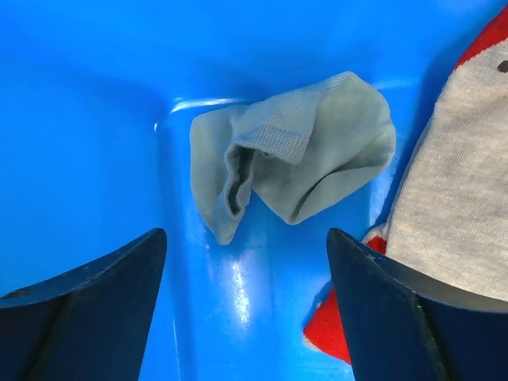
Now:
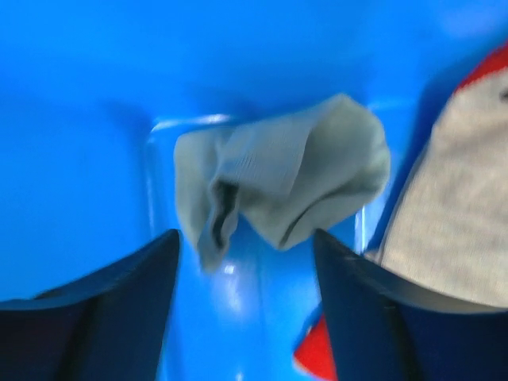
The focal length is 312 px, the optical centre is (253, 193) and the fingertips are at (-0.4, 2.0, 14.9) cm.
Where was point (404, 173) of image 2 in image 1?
[409, 151]
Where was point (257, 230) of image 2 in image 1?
[268, 205]
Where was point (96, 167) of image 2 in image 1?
[117, 141]
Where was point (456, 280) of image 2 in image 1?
[462, 248]
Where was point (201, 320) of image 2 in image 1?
[211, 298]
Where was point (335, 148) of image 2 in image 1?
[343, 124]
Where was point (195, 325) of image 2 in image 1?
[206, 304]
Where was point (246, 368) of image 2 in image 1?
[254, 347]
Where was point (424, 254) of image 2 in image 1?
[430, 225]
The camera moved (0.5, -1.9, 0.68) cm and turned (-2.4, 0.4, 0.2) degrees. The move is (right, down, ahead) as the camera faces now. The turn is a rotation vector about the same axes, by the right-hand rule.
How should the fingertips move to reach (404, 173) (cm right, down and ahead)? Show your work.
In image 1: (409, 151)
Lens distortion: small
With the camera's turn undone = (409, 151) rotated by (2.4, -0.4, -0.2) degrees = (407, 137)
Shift in y = 137 - 173 = -36 px
Pixels from centre = 137 - 193 = -56 px
Depth = (focal length * move down - pixels from centre * move ahead) / shift = (312 * (-1.9) - (-56) * 0.68) / (-36) = (-592.8 - (-38.08)) / (-36) = -554.72 / (-36) = 15.4 cm
Right of the camera = (x - centre x) * depth / focal length = (404 - 253) * 15.4 / 312 = 7.5 cm
Down from the camera = (y - centre y) * depth / focal length = (173 - 193) * 15.4 / 312 = -1.0 cm
Offset = (right, down, depth) - fingertips = (7.5, -1.0, 15.4) - (-0.4, 2.0, 14.9) = (7.9, -3.0, 0.5) cm
If I closed now, would that point be between the fingertips? no
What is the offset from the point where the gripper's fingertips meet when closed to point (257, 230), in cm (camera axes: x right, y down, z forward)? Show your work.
In image 1: (268, 205)
Lens distortion: small
With the camera's turn undone = (268, 205) rotated by (2.4, -0.4, -0.2) degrees = (266, 192)
Shift in y = 192 - 230 = -38 px
Pixels from centre = 192 - 193 = -1 px
Depth = (focal length * move down - pixels from centre * move ahead) / shift = (312 * (-1.9) - (-1) * 0.68) / (-38) = (-592.8 - (-0.68)) / (-38) = -592.12 / (-38) = 15.6 cm
Right of the camera = (x - centre x) * depth / focal length = (257 - 253) * 15.6 / 312 = 0.2 cm
Down from the camera = (y - centre y) * depth / focal length = (230 - 193) * 15.6 / 312 = 1.8 cm
Offset = (right, down, depth) - fingertips = (0.2, 1.8, 15.6) - (-0.4, 2.0, 14.9) = (0.6, -0.2, 0.7) cm
If I closed now, would that point be between the fingertips? maybe
